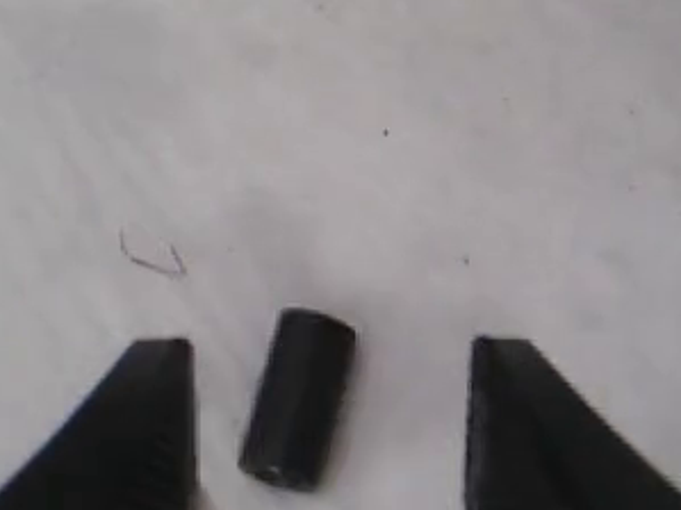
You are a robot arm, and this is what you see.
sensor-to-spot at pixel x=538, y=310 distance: 26.6 cm
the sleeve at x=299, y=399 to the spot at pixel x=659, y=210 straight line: 10.3 cm
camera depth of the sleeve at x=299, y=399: 23.7 cm
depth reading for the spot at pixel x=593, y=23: 29.0 cm
